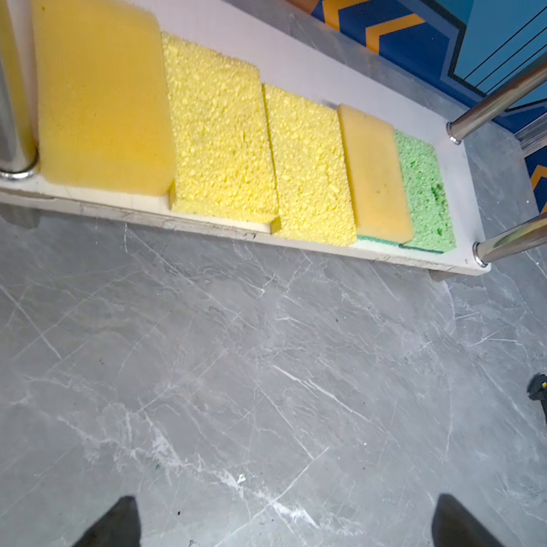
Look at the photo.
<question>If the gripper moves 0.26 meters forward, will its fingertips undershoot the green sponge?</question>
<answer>Yes</answer>
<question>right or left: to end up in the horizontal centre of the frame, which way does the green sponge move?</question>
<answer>Left</answer>
